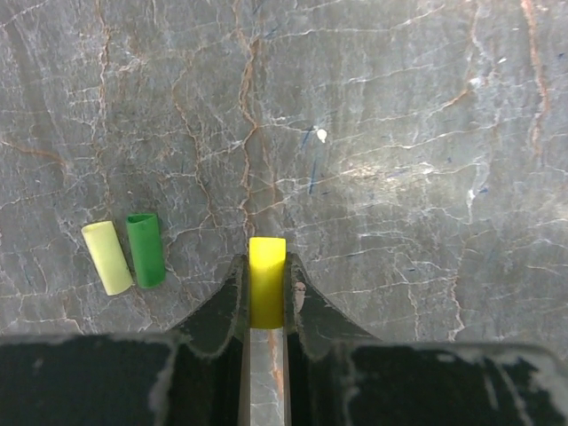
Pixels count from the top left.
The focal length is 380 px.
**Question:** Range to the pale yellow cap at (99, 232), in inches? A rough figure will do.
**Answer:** Maybe 6 inches.

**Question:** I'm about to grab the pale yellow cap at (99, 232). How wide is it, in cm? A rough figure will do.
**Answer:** About 1 centimeter, judging by the image.

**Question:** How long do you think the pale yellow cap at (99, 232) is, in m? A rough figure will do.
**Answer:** About 0.03 meters, I think.

